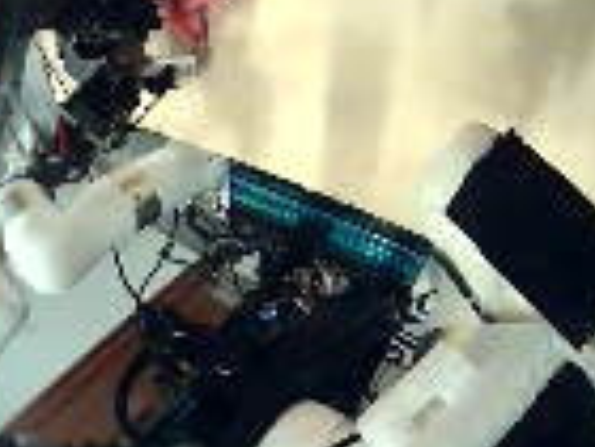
Check which of the spot at pixel (6,232) and the spot at pixel (2,176) is farther from the camera.
The spot at pixel (2,176)

Give the depth of the spot at pixel (53,210) relative to the camera. No need to be exact. Don't use digits.
Thirty-two centimetres

Need to know the nearer one: the spot at pixel (48,342) or the spot at pixel (503,27).
The spot at pixel (503,27)

Please determine how far apart the spot at pixel (503,27) and the spot at pixel (6,104) are. No need to be exact. Don't use digits.
One hundred sixty-two centimetres

What's the camera's distance to the spot at pixel (6,104)? No need to be exact. Don't use digits.
Ninety-eight centimetres

I'd like the distance from the camera to the spot at pixel (414,223). No need to be exact. Don't use digits.
Thirty-three centimetres

how far is the spot at pixel (2,176) from the spot at pixel (48,342) in real life
No need to be exact. Don't use digits.
Ninety-one centimetres

